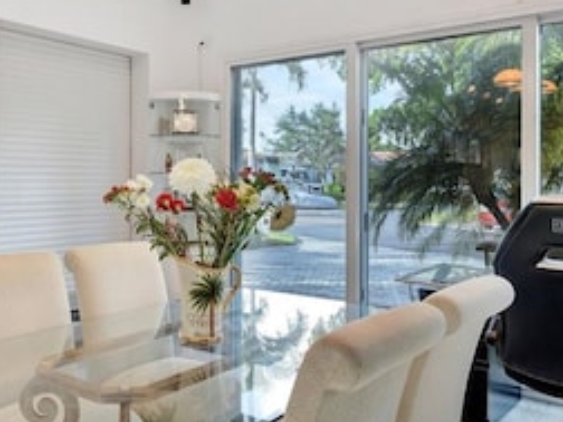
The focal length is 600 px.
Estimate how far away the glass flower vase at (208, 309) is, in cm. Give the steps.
Edges: (208, 266), (208, 346)
Actual size ≈ 29.2 cm
Apparent size = 346 − 266 = 80 px
Depth = focal length × actual size / apparent size = 600 × 29.2 / 80 = 219.0 cm
